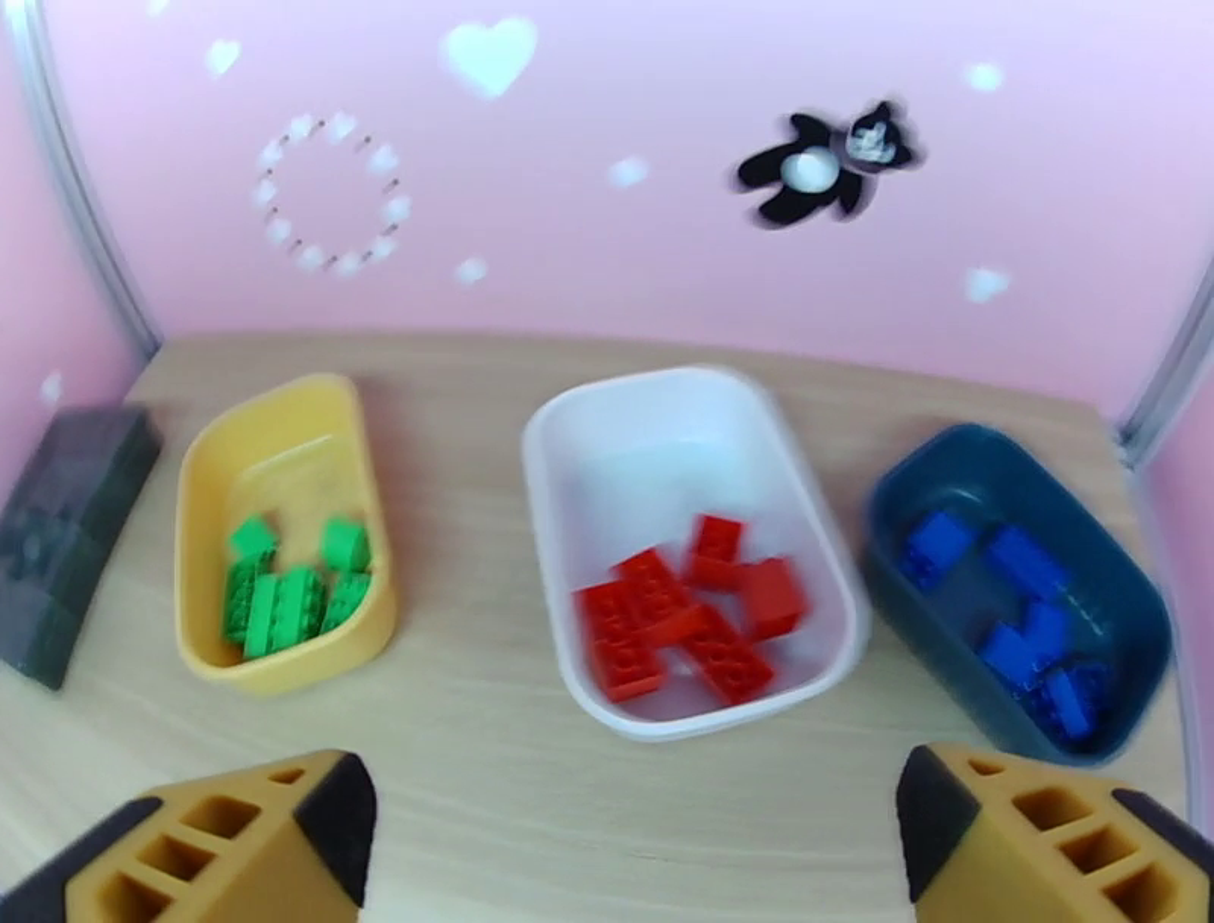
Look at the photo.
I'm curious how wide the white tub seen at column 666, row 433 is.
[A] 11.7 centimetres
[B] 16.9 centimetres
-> [B] 16.9 centimetres
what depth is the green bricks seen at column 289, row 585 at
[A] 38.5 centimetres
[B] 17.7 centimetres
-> [A] 38.5 centimetres
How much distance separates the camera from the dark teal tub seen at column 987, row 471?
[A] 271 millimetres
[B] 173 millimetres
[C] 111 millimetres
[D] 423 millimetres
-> [D] 423 millimetres
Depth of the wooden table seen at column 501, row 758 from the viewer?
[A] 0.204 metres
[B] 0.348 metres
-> [B] 0.348 metres
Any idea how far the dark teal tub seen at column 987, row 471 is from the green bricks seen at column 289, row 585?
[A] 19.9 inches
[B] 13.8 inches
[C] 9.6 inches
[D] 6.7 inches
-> [A] 19.9 inches
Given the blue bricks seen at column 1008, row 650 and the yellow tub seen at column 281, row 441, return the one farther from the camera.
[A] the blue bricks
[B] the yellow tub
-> [B] the yellow tub
